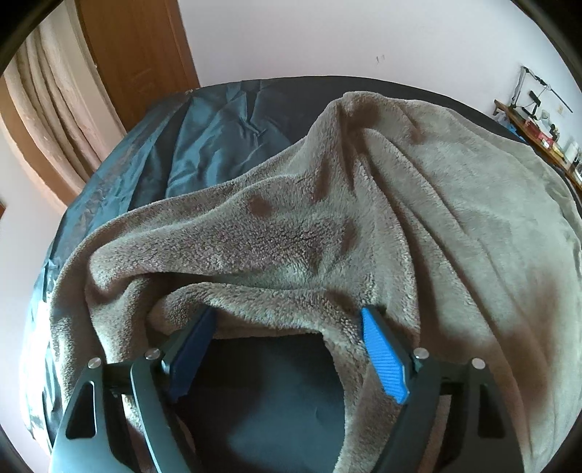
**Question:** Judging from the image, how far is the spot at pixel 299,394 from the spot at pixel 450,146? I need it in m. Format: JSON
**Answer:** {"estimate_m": 0.278}

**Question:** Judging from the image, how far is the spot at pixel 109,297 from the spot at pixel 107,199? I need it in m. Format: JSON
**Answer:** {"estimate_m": 0.175}

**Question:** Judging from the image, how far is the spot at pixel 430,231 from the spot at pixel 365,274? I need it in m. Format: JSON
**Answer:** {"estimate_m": 0.064}

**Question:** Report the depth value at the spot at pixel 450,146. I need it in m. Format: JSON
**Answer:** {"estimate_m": 0.185}

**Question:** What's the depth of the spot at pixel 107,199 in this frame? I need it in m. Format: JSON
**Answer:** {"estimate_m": 0.205}

